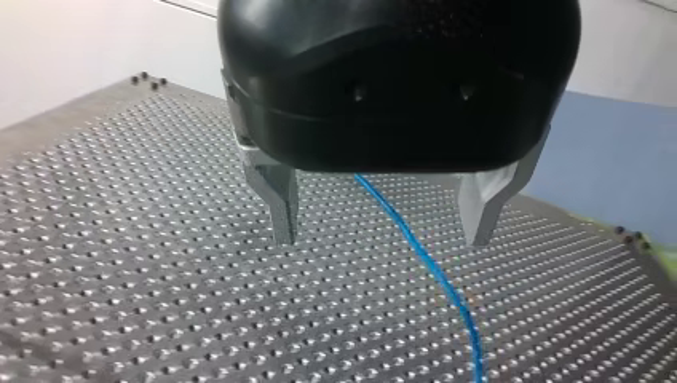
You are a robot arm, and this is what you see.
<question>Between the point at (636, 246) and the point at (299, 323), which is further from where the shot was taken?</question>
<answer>the point at (636, 246)</answer>
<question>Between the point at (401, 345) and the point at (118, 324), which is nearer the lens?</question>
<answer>the point at (118, 324)</answer>
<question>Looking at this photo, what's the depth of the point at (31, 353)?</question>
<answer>approx. 29.2 cm</answer>
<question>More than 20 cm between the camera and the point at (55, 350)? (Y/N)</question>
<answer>Y</answer>
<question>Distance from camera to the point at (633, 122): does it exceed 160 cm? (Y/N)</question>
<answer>N</answer>
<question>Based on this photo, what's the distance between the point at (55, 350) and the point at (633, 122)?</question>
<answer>approx. 117.1 cm</answer>
